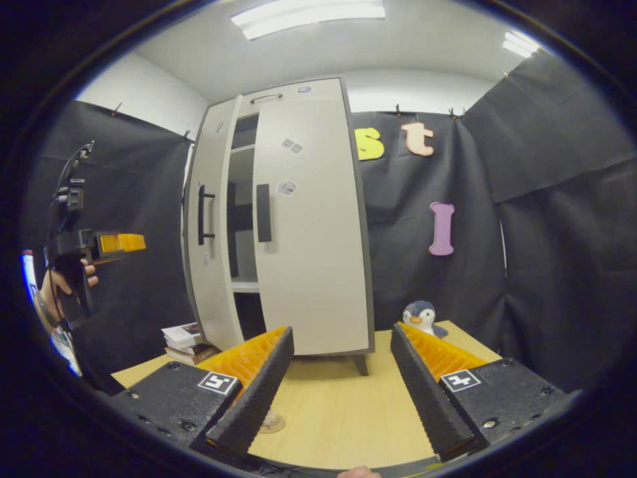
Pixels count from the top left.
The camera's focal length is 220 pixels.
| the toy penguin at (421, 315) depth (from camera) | 58.5 centimetres |
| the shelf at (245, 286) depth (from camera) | 57.9 centimetres |
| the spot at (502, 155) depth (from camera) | 68.5 centimetres |
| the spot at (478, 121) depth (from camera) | 77.5 centimetres |
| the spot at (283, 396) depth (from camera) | 41.7 centimetres |
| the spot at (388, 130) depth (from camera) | 99.9 centimetres |
